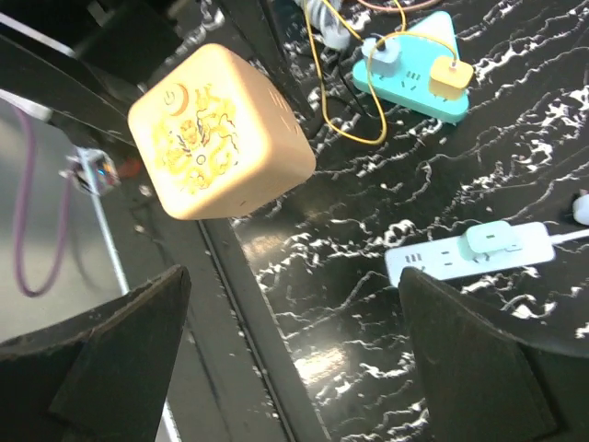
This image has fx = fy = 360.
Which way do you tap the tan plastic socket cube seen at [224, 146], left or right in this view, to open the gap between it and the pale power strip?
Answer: left
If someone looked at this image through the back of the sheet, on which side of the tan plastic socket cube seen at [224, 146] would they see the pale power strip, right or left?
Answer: left
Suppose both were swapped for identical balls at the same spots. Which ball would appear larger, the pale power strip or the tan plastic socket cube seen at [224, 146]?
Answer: the tan plastic socket cube
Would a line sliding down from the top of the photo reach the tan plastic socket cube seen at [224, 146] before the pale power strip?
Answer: yes
